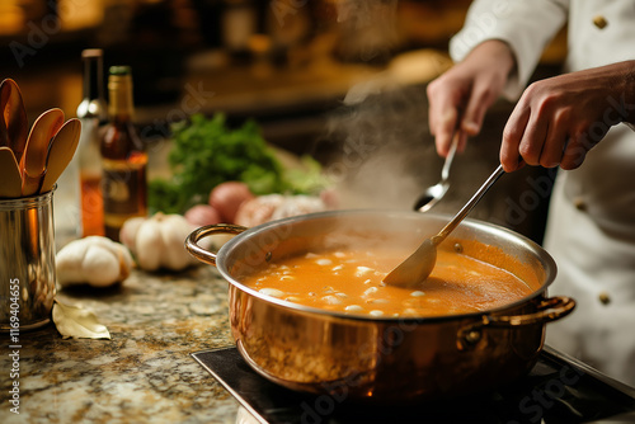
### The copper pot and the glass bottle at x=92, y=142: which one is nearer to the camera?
copper pot

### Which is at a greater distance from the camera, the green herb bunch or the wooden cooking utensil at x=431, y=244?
green herb bunch

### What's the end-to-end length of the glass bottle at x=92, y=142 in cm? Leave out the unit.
25

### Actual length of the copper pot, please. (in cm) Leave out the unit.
34

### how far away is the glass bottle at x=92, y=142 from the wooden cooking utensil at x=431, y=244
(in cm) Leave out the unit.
55

